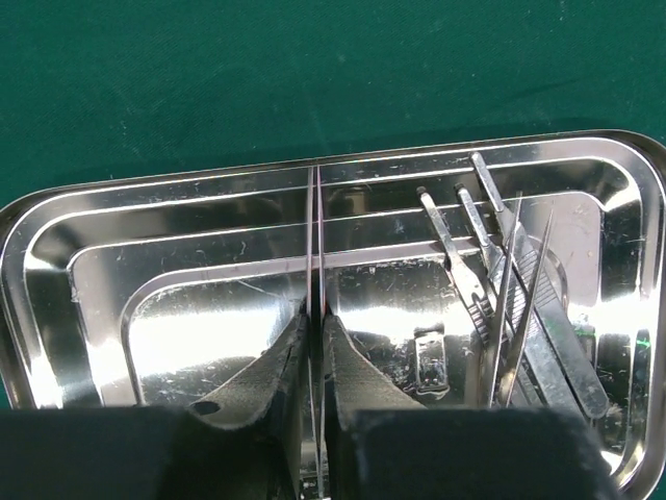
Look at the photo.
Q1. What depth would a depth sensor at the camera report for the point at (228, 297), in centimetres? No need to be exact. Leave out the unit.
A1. 15

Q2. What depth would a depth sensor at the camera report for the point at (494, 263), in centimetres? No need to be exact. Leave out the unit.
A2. 15

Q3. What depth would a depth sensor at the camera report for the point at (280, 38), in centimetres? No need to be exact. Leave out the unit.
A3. 13

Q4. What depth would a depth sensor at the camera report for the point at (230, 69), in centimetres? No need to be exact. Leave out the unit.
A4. 13

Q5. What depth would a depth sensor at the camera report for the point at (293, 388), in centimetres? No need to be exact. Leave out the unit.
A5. 9

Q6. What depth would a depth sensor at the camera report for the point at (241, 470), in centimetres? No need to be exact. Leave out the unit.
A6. 4

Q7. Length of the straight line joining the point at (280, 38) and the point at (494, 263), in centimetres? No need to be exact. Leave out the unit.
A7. 11

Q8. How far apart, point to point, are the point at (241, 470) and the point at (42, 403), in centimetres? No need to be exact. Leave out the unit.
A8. 15

